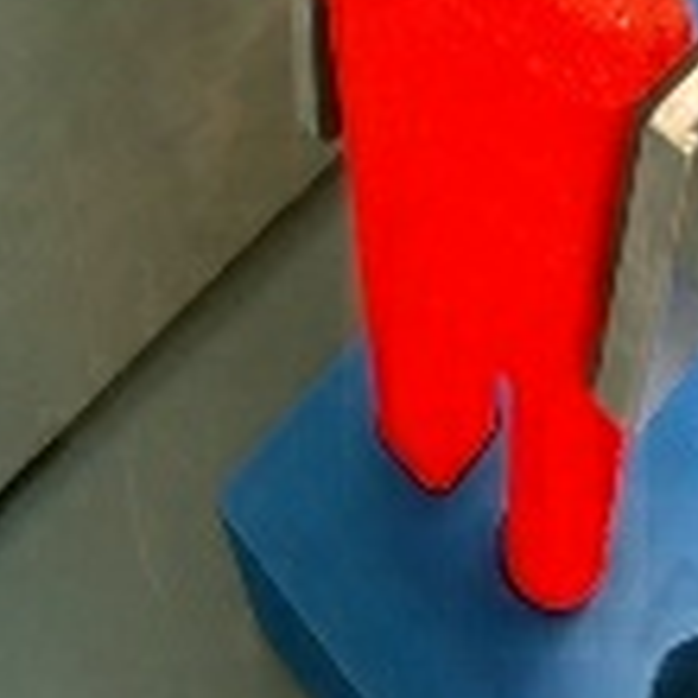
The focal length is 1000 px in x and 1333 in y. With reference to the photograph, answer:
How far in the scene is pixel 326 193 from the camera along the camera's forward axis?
0.328 metres

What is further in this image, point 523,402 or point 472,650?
point 472,650

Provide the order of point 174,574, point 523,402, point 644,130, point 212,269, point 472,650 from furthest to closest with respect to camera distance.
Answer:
point 212,269 > point 174,574 > point 472,650 > point 523,402 > point 644,130

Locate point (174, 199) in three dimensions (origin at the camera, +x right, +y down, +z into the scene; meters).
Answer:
(-0.051, -0.033, 0.303)

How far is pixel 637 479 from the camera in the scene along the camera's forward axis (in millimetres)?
208

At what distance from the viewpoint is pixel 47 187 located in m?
0.285

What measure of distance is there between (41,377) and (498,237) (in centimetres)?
18.5

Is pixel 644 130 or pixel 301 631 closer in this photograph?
pixel 644 130

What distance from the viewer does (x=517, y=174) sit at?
0.408ft

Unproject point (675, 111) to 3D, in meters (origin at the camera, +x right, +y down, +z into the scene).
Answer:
(0.035, -0.019, 0.105)

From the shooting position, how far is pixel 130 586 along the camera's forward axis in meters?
0.269

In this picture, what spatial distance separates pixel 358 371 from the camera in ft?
0.753

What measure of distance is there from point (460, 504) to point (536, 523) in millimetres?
42

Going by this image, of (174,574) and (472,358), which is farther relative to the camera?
(174,574)

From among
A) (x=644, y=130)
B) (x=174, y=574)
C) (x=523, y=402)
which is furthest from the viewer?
(x=174, y=574)

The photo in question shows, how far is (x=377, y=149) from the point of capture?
0.478 ft

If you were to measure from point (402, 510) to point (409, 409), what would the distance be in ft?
0.111

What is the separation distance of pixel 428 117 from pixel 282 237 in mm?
190

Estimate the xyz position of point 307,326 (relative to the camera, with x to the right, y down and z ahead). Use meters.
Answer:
(-0.012, -0.005, 0.303)

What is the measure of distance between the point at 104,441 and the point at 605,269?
199 mm

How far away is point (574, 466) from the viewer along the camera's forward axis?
0.155 m

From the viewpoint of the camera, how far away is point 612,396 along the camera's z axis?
0.131 metres

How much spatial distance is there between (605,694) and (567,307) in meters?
0.083
